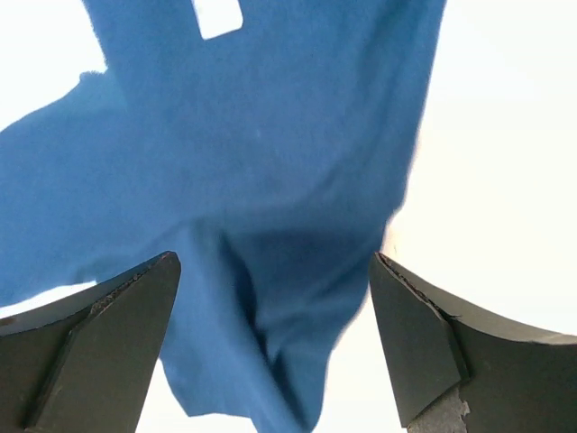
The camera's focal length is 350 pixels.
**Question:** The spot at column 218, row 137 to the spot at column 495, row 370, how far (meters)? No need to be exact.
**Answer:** 0.15 m

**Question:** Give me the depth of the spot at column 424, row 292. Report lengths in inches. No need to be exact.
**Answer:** 4 in

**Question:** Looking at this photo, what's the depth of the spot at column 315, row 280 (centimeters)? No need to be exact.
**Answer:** 19 cm

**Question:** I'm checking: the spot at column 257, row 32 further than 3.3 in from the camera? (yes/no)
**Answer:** yes

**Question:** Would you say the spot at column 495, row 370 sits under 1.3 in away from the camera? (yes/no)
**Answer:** no

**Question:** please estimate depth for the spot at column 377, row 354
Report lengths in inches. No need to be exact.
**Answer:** 8 in

